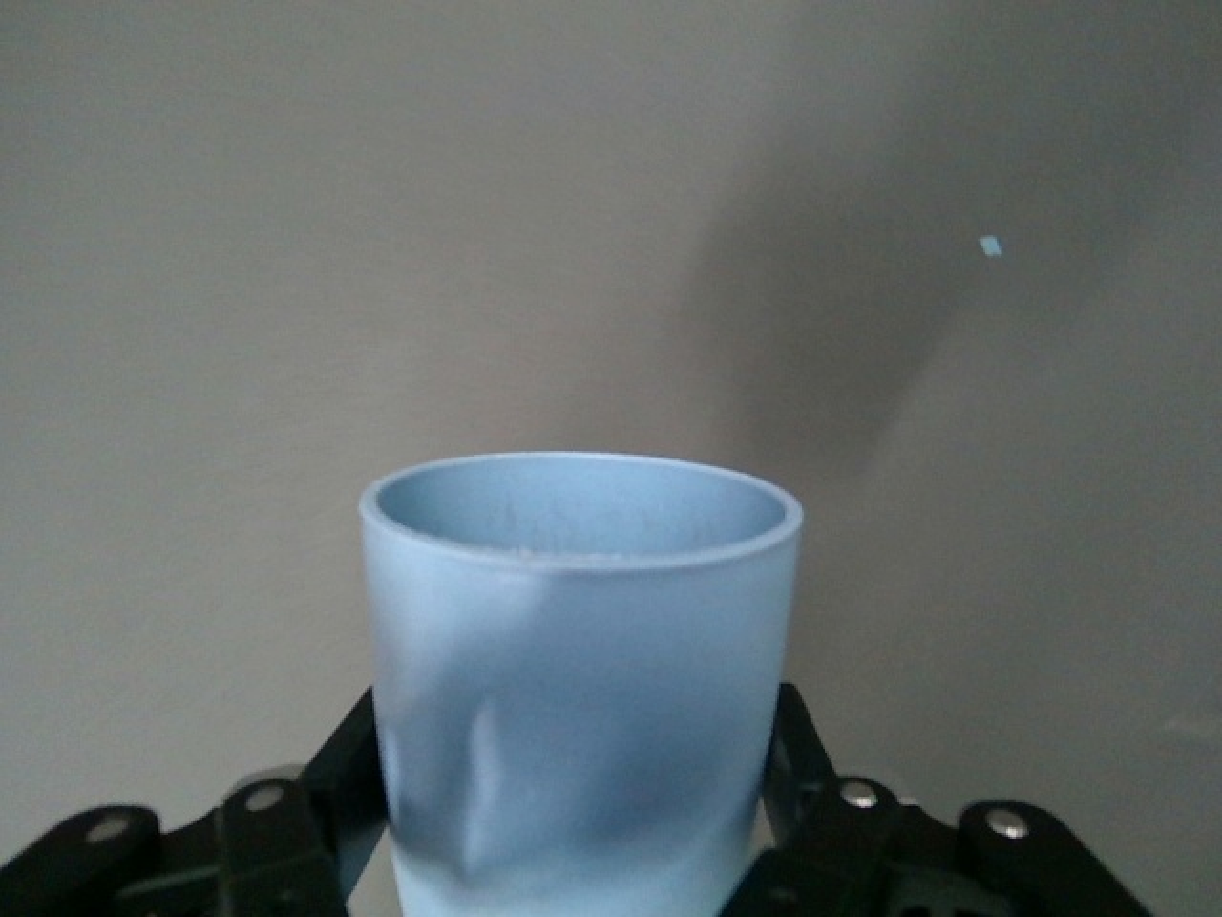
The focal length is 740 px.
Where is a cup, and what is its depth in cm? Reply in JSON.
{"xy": [579, 610], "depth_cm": 9.7}
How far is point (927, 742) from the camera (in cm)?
36.5
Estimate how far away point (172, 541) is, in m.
0.331
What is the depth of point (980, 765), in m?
0.369
